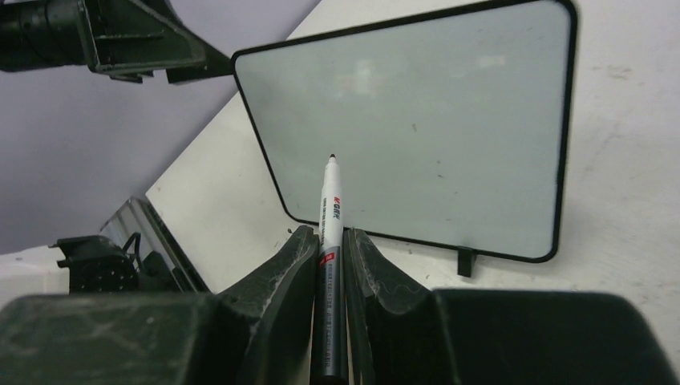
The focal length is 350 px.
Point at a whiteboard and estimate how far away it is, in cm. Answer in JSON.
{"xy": [428, 94], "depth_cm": 27.2}
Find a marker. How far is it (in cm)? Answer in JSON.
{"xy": [329, 333], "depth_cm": 9.8}
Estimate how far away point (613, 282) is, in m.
0.28
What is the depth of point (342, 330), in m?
0.10
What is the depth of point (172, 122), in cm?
67.8
